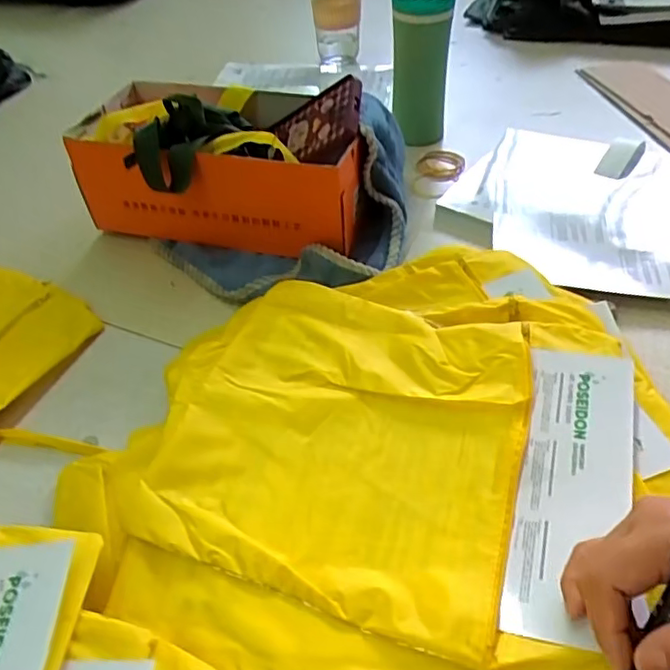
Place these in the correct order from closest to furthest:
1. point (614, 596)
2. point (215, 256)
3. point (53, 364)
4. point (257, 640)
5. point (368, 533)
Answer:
1. point (614, 596)
2. point (257, 640)
3. point (368, 533)
4. point (53, 364)
5. point (215, 256)

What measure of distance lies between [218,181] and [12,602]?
0.393m

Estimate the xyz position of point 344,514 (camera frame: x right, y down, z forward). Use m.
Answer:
(0.006, 0.121, 0.402)

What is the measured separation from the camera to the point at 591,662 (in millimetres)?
315

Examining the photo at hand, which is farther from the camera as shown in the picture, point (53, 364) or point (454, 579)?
point (53, 364)

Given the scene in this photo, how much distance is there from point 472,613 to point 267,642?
12.0cm

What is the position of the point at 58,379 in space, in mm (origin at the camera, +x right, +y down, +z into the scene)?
(-248, 40, 537)

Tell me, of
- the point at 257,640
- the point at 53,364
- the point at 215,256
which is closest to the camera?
the point at 257,640

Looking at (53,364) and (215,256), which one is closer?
(53,364)

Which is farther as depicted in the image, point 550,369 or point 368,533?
point 550,369

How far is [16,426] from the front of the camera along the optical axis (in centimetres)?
49.9

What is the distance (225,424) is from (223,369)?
5.0cm

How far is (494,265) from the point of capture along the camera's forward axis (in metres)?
0.548

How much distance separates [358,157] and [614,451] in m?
0.346

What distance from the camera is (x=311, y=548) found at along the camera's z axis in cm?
38.7

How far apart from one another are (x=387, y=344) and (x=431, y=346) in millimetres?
37

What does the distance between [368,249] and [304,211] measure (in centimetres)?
9.9

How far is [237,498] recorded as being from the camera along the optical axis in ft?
1.355

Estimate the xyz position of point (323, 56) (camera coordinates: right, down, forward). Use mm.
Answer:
(-19, -467, 1004)

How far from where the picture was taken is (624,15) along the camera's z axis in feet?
3.564

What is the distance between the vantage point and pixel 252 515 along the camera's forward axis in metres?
0.403

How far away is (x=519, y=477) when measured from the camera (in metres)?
0.397

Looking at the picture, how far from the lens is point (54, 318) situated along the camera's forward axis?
0.572 meters
